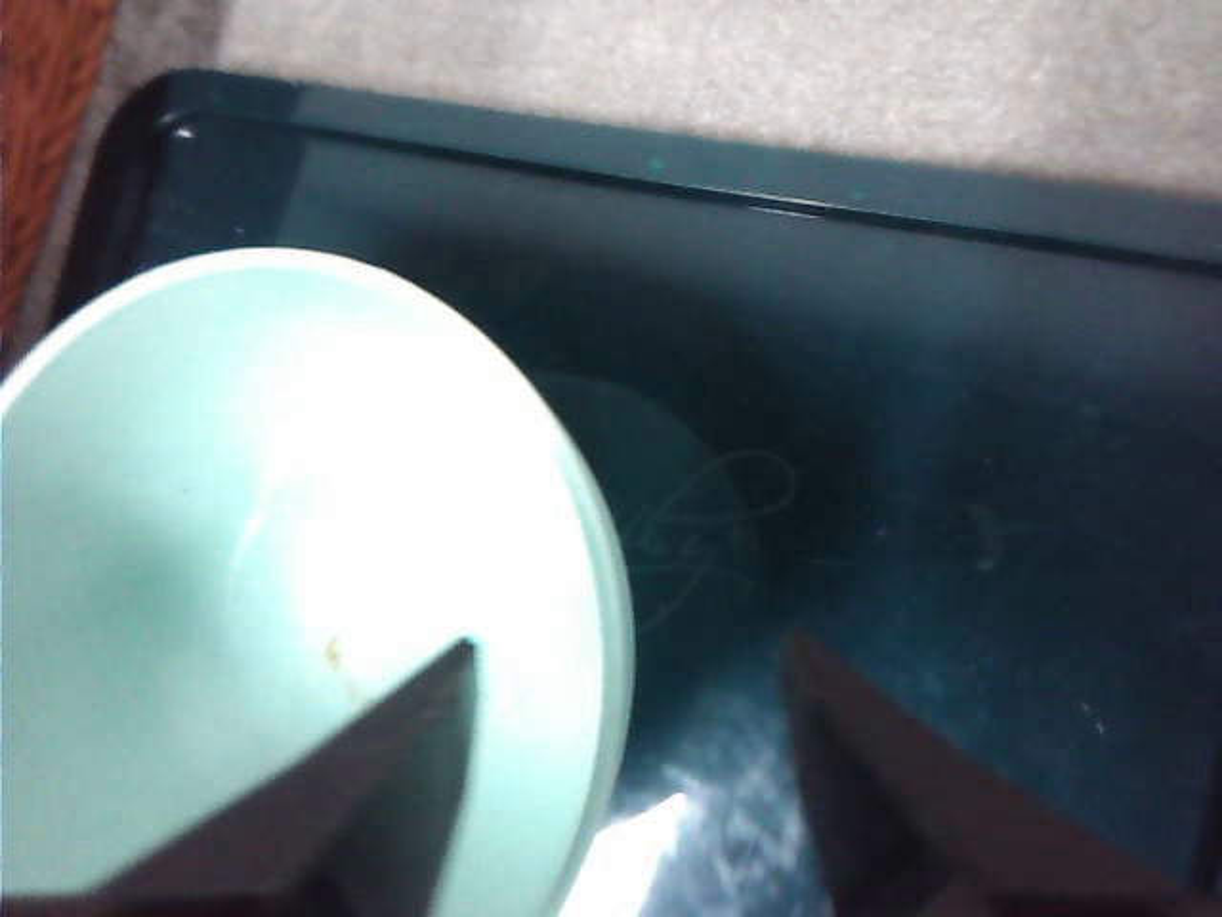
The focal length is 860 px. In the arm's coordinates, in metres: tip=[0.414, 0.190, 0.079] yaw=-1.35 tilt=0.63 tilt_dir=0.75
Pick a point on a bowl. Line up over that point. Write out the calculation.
Bowl: pixel (287, 575)
Spot straight below the gripper: (633, 662)
Offset right in the picture ~ -0.081 m
Offset up in the picture ~ 0.012 m
Picture right, in the arm's axes = (cos(yaw), sin(yaw)) = (cos(-1.35), sin(-1.35)) = (0.219, -0.976)
Picture up, in the arm's axes = (-sin(yaw), cos(yaw)) = (0.976, 0.219)
Move = offset right * picture right + offset up * picture up = -0.081 * (0.219, -0.976) + 0.012 * (0.976, 0.219) = (-0.006, 0.082) m
New position = tip + move = (0.414, 0.190) + (-0.006, 0.082) = (0.408, 0.272) m
Distance to move = sqrt((-0.006)**2 + 0.082**2) = 0.082 m
Lined up before the move (within 0.02 m)? 0.082 >= 0.02, so no
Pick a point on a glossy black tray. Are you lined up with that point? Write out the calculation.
Glossy black tray: pixel (915, 381)
Spot straight below the gripper: (633, 662)
Offset right in the picture ~ 0.039 m
Offset up in the picture ~ 0.048 m
Picture right, in the arm's axes = (cos(yaw), sin(yaw)) = (cos(-1.35), sin(-1.35)) = (0.219, -0.976)
Picture up, in the arm's axes = (-sin(yaw), cos(yaw)) = (0.976, 0.219)
Move = offset right * picture right + offset up * picture up = 0.039 * (0.219, -0.976) + 0.048 * (0.976, 0.219) = (0.055, -0.028) m
New position = tip + move = (0.414, 0.190) + (0.055, -0.028) = (0.469, 0.162) m
Distance to move = sqrt(0.055**2 + (-0.028)**2) = 0.062 m
Lined up (within 0.02 m)? 0.062 >= 0.02, so no
